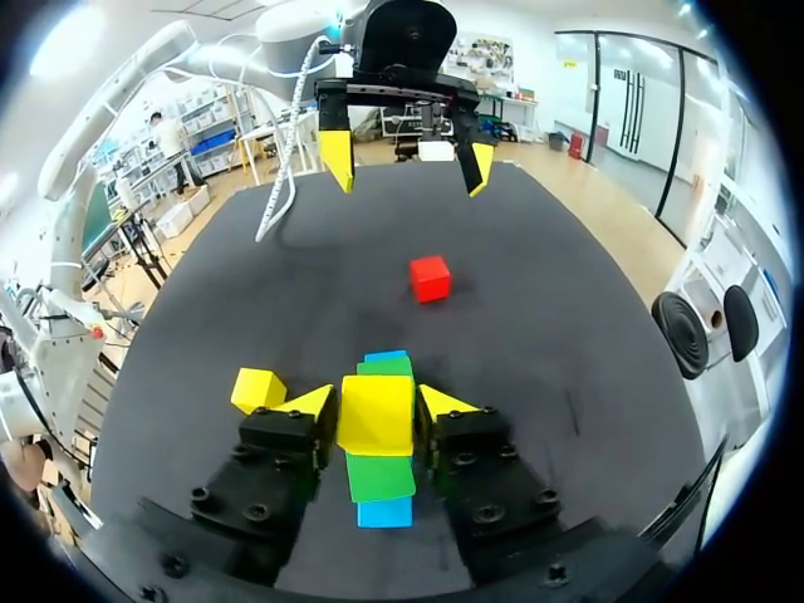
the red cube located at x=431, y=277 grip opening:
0.04 m
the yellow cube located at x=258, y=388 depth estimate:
0.17 m
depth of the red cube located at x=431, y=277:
0.24 m
